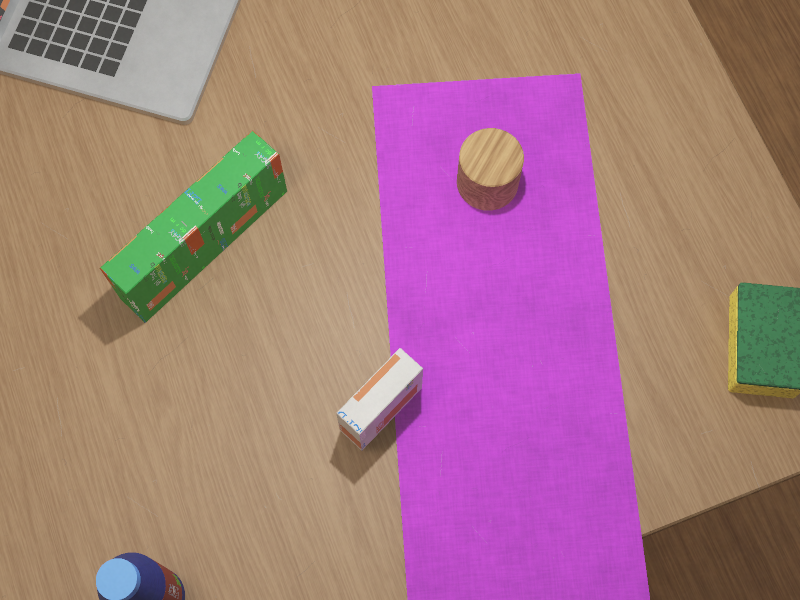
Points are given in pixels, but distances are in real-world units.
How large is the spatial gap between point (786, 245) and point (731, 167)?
3.59 inches

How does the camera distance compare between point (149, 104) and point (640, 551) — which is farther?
point (149, 104)

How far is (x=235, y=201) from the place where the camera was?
41.73 inches

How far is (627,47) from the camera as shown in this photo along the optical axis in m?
1.189

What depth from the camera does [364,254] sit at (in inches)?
44.02

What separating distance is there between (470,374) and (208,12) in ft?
1.462

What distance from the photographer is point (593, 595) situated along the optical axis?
3.336 ft

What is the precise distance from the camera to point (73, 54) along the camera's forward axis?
1.171 m

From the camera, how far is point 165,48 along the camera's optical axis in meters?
1.175

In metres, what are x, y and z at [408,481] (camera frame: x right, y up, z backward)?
(0.007, -0.158, -1.048)

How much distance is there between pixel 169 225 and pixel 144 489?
231 mm

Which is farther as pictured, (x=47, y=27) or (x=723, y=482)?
(x=47, y=27)

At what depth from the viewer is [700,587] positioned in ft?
5.860

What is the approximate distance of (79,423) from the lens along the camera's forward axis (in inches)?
41.98

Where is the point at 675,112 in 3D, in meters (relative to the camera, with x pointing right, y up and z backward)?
(0.267, 0.182, -1.166)

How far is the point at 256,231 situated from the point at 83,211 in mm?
165
